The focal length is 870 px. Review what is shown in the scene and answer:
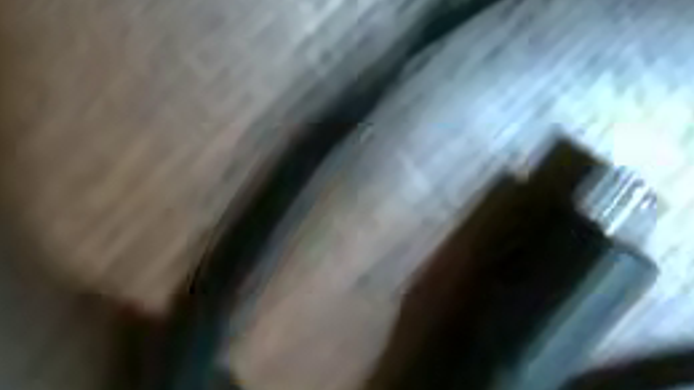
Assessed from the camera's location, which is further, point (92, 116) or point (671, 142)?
point (671, 142)

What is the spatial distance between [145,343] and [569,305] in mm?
49

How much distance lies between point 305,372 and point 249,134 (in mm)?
34

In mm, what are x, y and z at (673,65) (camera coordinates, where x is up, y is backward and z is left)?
(15, -107, -37)

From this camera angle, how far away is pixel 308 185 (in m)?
0.09

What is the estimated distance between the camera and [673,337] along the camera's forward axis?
0.436ft

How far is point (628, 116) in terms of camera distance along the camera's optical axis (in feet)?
0.36

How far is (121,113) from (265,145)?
0.62 inches

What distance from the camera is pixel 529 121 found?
103 mm

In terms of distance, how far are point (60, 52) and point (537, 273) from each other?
6.3cm

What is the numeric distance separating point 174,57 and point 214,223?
0.065ft

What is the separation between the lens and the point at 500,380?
0.11m

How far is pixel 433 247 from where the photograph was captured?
4.20 inches

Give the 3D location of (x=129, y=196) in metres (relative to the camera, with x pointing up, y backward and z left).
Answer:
(0.000, -0.085, 0.022)

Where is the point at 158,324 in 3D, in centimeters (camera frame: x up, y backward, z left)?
(-1.4, -9.4, 2.1)

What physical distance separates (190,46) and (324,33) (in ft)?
0.04

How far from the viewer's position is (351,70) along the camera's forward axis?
0.09 metres

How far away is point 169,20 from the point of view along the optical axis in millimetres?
77

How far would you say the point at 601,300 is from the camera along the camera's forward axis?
110 millimetres

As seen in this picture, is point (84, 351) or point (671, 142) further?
point (671, 142)
